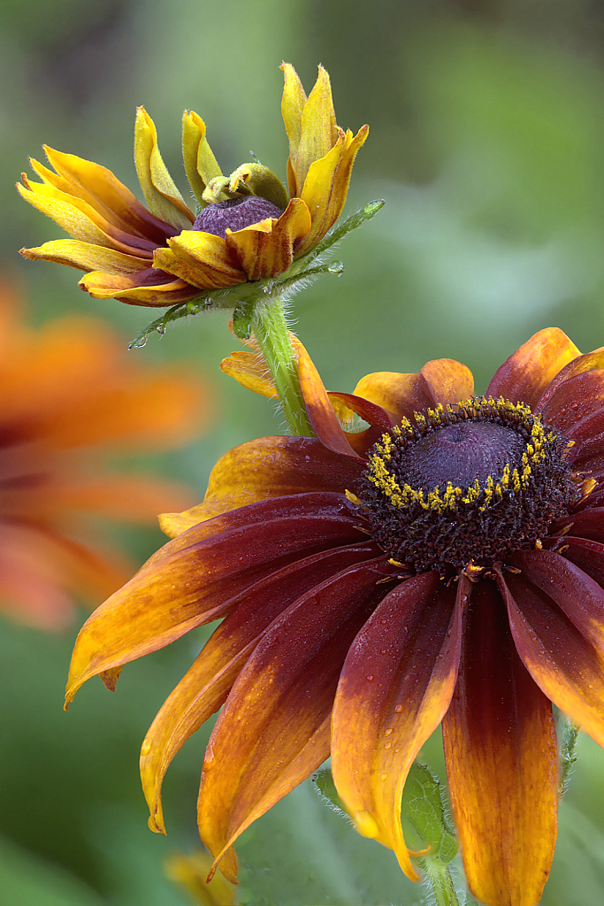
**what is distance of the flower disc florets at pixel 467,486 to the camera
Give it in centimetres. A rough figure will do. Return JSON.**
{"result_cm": 13}

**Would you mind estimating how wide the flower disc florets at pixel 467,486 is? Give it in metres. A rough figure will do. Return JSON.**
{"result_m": 0.02}

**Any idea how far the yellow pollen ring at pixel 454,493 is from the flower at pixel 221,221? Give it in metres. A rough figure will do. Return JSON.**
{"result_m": 0.04}

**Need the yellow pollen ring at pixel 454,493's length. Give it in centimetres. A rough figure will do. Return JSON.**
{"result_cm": 2}

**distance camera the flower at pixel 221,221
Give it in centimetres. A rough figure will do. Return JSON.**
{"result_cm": 13}

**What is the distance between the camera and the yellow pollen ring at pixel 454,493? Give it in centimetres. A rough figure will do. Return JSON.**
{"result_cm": 13}

